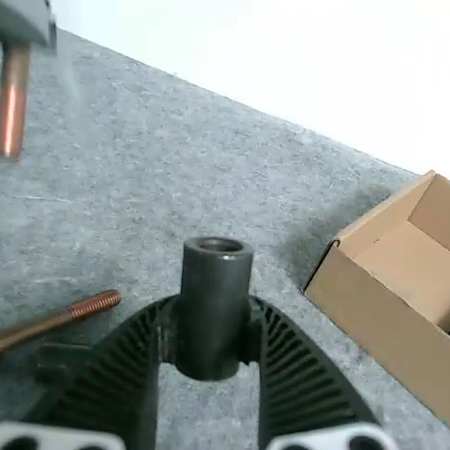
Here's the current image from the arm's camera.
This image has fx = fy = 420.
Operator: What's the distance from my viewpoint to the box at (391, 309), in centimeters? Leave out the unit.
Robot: 22.8
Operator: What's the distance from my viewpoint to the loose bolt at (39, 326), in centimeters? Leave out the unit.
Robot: 20.1
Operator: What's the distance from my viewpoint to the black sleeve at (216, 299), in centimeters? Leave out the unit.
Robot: 10.6
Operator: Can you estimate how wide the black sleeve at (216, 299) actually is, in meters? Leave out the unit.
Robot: 0.020
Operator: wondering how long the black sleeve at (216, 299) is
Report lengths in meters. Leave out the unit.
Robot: 0.038
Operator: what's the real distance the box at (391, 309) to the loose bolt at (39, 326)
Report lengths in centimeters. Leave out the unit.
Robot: 17.9
